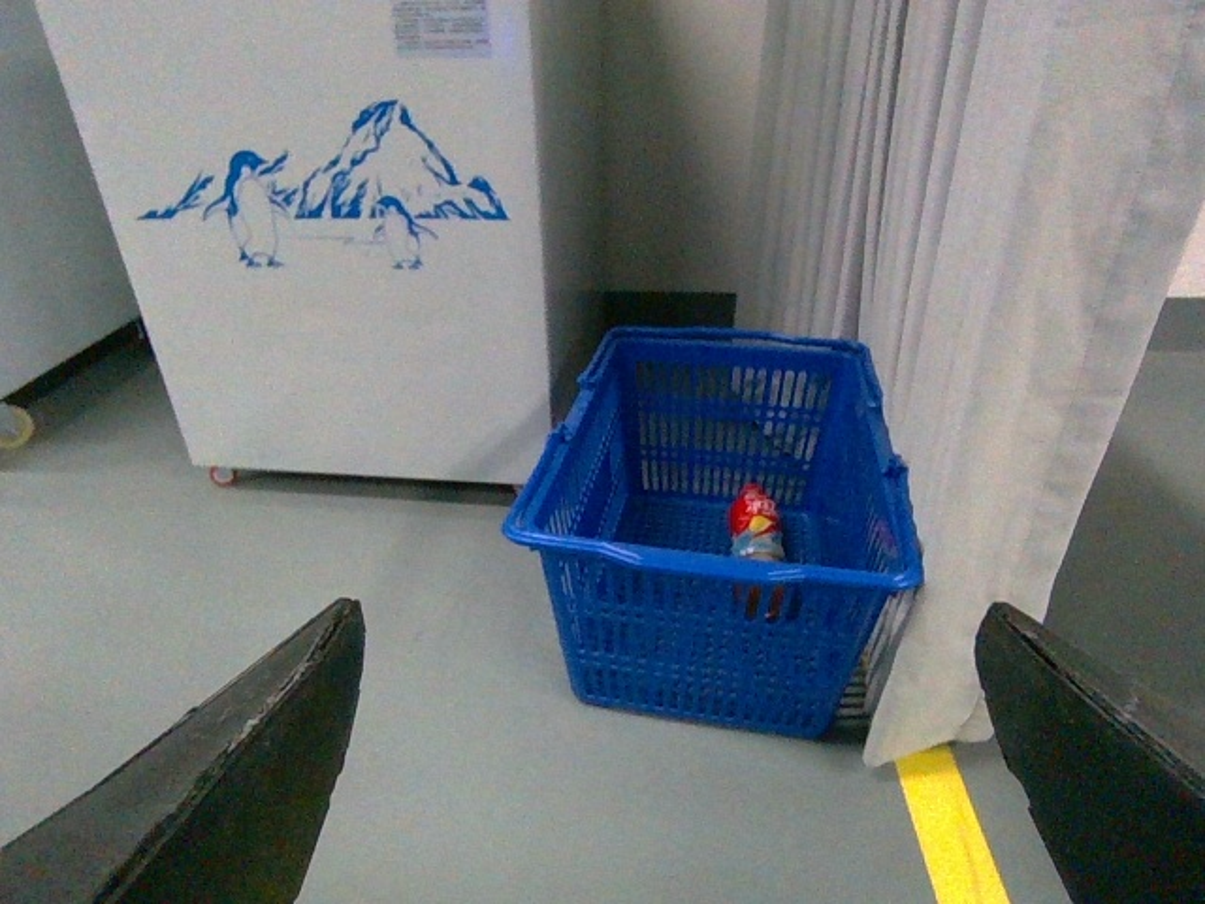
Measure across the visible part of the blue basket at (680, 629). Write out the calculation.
Actual size ≈ 31.9 cm
Edges: (512, 507), (917, 548)
Apparent size = √((917 − 512)² + (548 − 507)²) = 407 px
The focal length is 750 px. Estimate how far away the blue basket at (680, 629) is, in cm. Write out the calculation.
Depth = focal length × actual size ÷ apparent size = 750 × 31.9 ÷ 407 = 58.8 cm
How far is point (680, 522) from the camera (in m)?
0.930
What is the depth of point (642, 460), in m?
0.953
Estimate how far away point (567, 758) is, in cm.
69.2
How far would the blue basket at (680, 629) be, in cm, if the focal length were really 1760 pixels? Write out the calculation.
Depth = focal length × actual size ÷ apparent size = 1760 × 31.9 ÷ 407 = 137.9 cm
